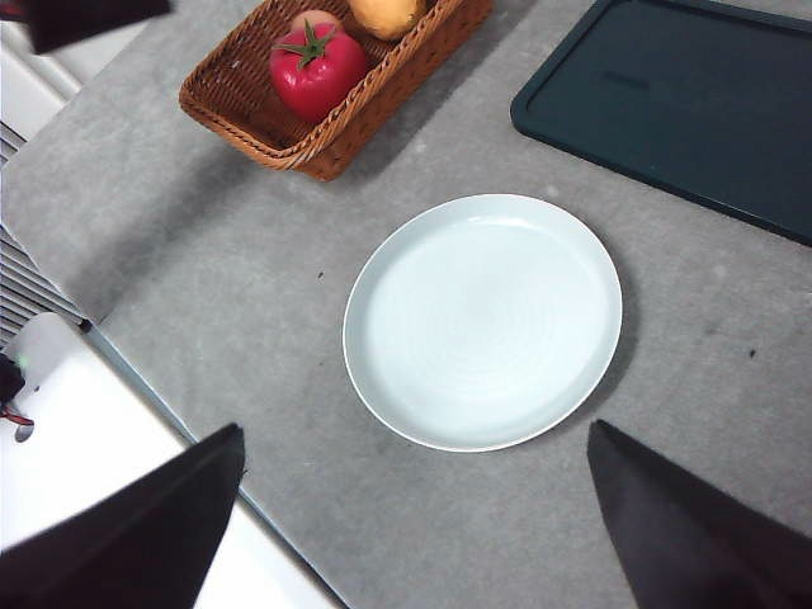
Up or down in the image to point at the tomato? Up
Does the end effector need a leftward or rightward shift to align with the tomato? Left
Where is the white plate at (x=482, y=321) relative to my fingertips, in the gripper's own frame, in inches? 1.7 inches to the right, 3.1 inches down and 9.7 inches forward
